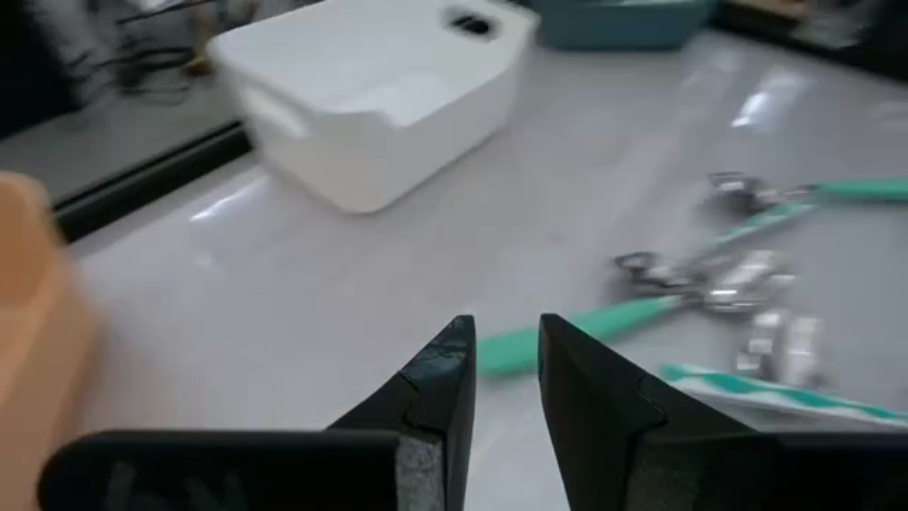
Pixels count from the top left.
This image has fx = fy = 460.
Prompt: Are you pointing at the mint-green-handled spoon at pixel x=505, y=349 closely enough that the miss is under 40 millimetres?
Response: No.

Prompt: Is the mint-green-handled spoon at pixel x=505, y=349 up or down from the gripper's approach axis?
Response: It's down in the gripper's frame.

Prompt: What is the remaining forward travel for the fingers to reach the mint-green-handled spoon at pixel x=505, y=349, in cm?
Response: The mint-green-handled spoon at pixel x=505, y=349: 10.6 centimetres.

